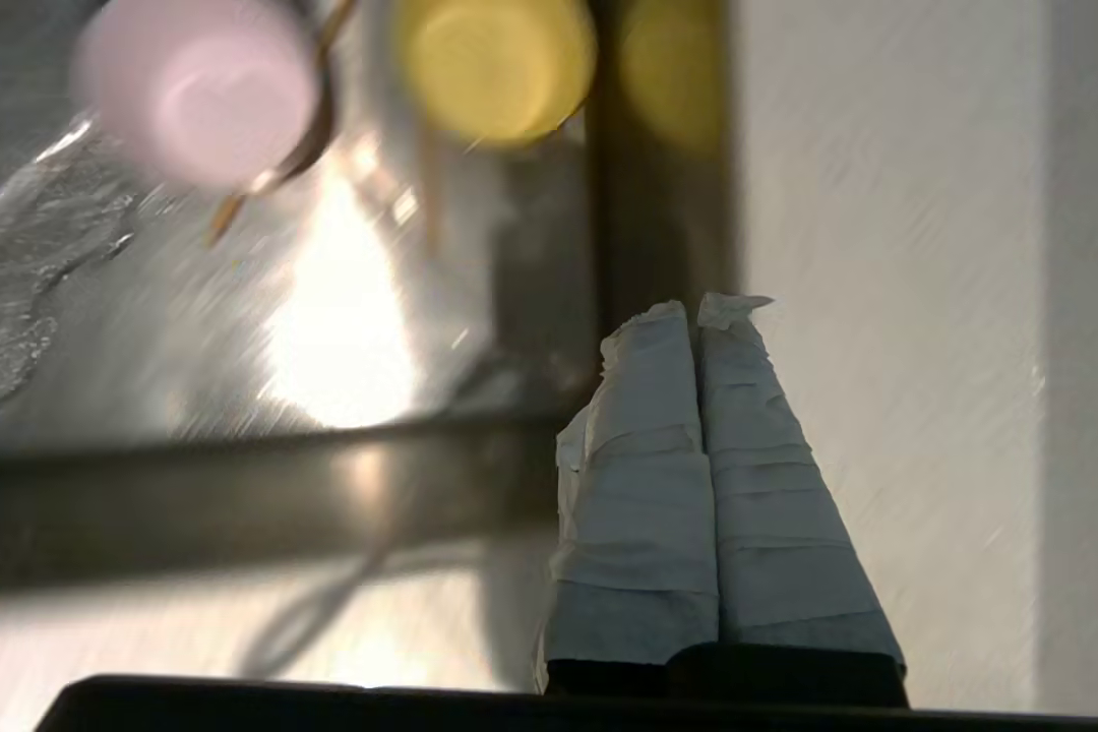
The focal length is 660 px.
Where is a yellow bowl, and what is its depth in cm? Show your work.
Location: (493, 54)
Edges: (401, 72), (593, 72)
Span in pixels = 593 - 401 = 192 px
Actual span ~ 12.8 cm
Distance = focal length * actual span / span in pixels = 660 * 12.8 / 192 = 44.0 cm
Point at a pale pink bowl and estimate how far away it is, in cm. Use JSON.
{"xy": [195, 67], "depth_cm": 38.2}
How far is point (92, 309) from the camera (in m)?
0.395
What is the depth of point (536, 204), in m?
0.462
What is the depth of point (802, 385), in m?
0.293
